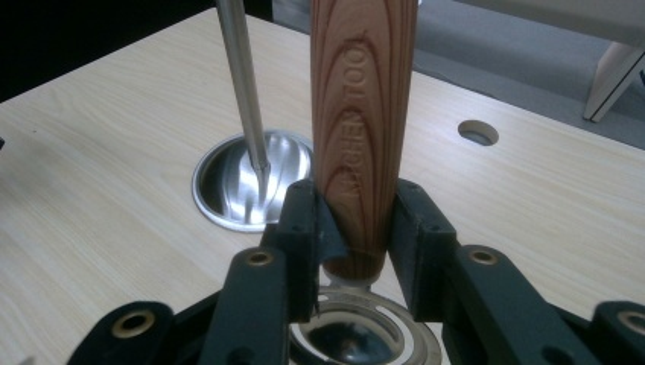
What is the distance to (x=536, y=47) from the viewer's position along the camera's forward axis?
156.4 cm

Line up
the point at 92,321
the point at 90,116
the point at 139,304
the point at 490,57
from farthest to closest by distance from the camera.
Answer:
the point at 490,57 → the point at 90,116 → the point at 92,321 → the point at 139,304

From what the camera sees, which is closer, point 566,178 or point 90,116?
point 566,178

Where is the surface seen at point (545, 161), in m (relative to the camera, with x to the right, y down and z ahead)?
(0.254, -0.023, 0.373)

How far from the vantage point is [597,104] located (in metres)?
1.207

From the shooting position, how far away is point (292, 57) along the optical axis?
508mm

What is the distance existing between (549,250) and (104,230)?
422mm

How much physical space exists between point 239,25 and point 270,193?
16.2cm

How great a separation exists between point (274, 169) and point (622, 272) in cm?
33.9

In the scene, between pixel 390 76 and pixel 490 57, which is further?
pixel 490 57

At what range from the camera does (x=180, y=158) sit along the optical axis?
1.234 feet

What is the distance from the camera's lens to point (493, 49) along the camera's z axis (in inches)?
61.03

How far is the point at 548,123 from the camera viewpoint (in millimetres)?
412

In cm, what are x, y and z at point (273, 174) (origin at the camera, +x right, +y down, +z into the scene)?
(-5.2, -0.9, 35.3)

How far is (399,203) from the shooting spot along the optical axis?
91 millimetres

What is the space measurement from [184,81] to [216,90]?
0.178 ft

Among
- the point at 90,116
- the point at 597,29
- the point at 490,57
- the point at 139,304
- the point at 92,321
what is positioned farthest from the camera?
the point at 490,57

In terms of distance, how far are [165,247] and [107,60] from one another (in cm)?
36.6

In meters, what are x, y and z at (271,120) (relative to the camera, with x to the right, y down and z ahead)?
(-0.063, -0.077, 0.414)

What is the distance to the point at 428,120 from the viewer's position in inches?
16.37

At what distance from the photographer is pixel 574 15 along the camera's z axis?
1077mm

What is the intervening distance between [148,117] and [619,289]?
52.6 centimetres

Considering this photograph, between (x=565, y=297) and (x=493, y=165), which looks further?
(x=493, y=165)
